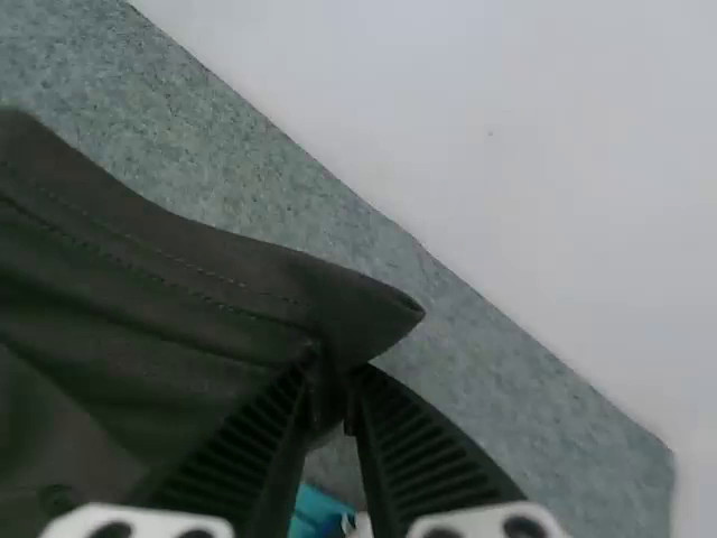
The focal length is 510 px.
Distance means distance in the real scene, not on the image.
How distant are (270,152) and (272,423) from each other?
0.333m

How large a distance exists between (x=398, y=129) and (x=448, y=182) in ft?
0.194

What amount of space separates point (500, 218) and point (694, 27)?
184 millimetres

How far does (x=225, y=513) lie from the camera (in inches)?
3.12

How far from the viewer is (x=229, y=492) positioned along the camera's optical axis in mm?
83

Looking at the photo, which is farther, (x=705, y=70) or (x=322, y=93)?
(x=322, y=93)

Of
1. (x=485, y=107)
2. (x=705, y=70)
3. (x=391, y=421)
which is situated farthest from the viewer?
(x=485, y=107)

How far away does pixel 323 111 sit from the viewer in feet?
1.351

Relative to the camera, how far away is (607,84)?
0.311 m

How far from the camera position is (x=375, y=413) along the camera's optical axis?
0.105 meters

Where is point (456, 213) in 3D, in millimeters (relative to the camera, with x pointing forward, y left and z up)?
(431, -86, 44)

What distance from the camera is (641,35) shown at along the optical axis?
282 millimetres

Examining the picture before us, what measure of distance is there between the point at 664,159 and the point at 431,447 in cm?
32.0

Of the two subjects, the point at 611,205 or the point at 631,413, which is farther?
the point at 631,413

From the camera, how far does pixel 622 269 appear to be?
1.359 ft

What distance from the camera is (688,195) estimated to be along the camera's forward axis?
34.3 centimetres

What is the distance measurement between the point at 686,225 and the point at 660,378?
0.629 feet

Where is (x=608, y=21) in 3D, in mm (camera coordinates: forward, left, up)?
(282, -141, 135)

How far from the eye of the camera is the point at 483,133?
14.69 inches

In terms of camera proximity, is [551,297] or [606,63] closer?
[606,63]

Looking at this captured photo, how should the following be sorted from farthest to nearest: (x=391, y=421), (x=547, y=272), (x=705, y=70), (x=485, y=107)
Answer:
(x=547, y=272) > (x=485, y=107) > (x=705, y=70) > (x=391, y=421)

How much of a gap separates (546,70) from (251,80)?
0.227 meters

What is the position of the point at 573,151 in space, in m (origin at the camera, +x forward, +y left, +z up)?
(0.356, -0.152, 0.079)
